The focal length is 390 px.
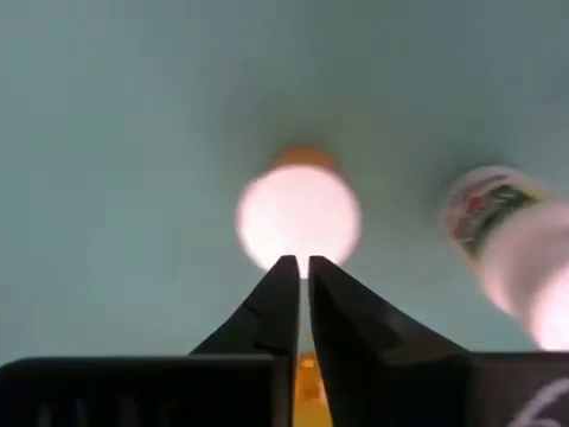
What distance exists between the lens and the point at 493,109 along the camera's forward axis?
0.192 metres

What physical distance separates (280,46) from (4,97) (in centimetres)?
15.7

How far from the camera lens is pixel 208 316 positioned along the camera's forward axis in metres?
0.246

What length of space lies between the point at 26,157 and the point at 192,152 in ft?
0.328

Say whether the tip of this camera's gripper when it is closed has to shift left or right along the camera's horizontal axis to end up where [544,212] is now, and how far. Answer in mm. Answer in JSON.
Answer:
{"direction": "right", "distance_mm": 91}

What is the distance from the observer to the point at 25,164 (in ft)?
0.723

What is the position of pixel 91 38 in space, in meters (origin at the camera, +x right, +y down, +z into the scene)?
(-0.100, -0.091, 0.195)

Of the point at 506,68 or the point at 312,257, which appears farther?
the point at 506,68

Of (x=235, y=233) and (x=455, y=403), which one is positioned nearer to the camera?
(x=455, y=403)

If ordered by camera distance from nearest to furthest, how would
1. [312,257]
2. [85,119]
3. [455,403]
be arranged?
1. [455,403]
2. [312,257]
3. [85,119]

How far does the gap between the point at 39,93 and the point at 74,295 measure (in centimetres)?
12.8

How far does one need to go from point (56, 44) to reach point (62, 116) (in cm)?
3.7

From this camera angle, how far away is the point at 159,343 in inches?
10.04

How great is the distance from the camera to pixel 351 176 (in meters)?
0.210

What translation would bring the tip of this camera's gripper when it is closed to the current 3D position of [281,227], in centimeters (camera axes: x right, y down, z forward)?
(-0.9, -1.3, 4.3)

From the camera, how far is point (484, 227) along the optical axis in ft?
0.525

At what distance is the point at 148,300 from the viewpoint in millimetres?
245

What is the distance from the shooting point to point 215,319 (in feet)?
0.807

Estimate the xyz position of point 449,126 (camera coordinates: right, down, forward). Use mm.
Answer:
(84, -44, 197)

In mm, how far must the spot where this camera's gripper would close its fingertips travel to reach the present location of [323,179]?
49

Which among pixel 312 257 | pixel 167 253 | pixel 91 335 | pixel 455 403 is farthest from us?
pixel 91 335

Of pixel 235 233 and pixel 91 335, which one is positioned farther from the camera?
pixel 91 335

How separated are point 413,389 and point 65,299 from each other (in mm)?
262

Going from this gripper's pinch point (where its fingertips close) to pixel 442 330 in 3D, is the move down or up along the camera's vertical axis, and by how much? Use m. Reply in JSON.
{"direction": "down", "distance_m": 0.052}

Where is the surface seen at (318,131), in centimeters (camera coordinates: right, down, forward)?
(1.8, -4.4, 20.3)

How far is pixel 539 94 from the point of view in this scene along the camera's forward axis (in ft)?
0.615

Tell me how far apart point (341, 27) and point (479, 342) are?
19.7 centimetres
